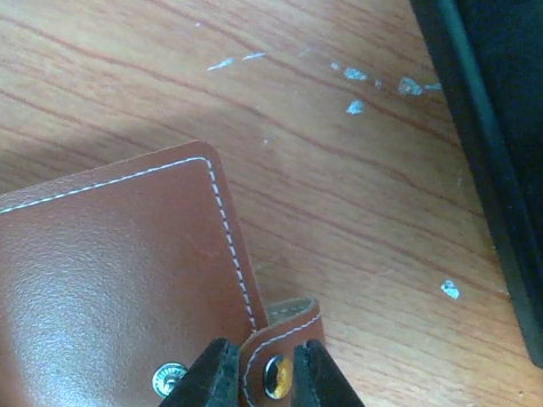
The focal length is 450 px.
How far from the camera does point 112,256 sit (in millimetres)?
108

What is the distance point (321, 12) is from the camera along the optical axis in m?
0.122

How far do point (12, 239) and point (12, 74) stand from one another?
0.044m

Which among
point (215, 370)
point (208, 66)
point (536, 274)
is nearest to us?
point (215, 370)

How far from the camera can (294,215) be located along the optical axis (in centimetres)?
12.5

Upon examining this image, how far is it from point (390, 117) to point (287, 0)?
0.042m

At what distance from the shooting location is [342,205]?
0.126 meters

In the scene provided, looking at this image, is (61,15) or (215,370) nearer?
(215,370)

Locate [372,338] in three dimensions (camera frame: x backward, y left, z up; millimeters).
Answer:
(-130, -29, -39)

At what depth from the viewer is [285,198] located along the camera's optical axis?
12.4 cm

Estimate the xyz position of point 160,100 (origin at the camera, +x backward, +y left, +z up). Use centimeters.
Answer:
(-11.9, 3.0, 2.8)

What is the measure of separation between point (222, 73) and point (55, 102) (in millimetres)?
44

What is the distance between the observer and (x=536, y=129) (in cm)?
9.1

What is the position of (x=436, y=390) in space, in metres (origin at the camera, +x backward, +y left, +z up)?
(-0.133, -0.049, -0.056)

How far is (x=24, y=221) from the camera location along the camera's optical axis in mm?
104

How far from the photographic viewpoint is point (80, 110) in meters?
0.117

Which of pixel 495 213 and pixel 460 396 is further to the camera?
pixel 460 396

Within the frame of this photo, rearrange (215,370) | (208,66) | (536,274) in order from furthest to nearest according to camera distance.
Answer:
(208,66) → (536,274) → (215,370)

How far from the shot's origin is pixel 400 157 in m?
0.127

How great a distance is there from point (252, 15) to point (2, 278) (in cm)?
9.1

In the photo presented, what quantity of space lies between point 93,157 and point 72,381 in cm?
5.7

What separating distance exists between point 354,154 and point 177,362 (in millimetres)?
73

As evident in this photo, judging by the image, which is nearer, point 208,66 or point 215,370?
point 215,370
